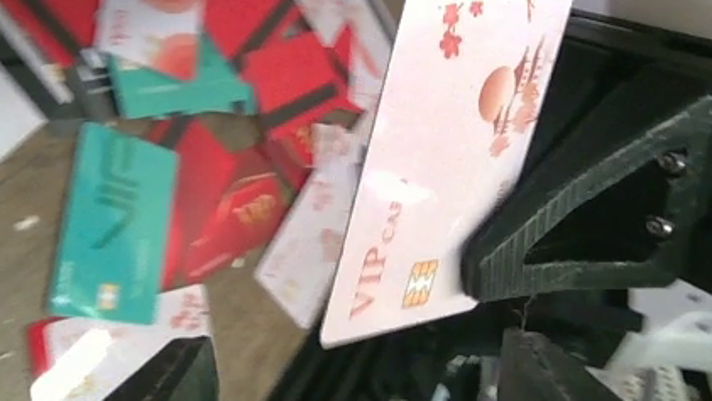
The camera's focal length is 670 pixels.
> Camera's-eye view: which sideways move, right or left, would carry the gripper clear of the teal card seen at (109, 254)?
right
> To push the teal card seen at (109, 254) out of the shot without it ever being centred, should the camera turn right or left?
right
> Imagine wiping the image blank with a sideways stroke beginning at the right border. Does the white VIP card seen at (486, 12) vanish ahead of the centre point?
yes
> If the photo is revealed on screen with a downward wipe, which of the white VIP card seen at (486, 12) or the teal card seen at (109, 254) shows up first?
the white VIP card
